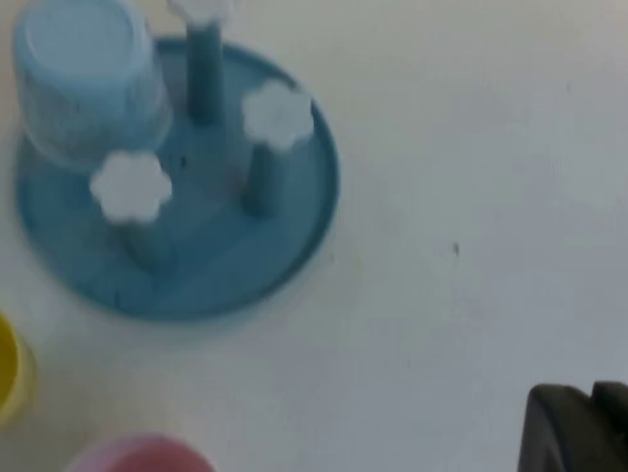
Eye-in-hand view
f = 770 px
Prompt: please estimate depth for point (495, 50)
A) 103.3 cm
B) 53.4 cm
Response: B

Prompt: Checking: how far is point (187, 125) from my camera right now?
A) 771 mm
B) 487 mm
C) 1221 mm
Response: B

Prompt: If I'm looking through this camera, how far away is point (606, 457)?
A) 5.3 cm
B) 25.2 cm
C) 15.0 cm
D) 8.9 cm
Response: D

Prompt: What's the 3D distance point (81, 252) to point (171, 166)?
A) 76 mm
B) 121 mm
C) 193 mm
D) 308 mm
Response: A

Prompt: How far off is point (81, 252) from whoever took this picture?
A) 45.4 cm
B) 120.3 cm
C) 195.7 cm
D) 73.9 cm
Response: A

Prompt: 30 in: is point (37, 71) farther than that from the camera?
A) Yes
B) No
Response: B

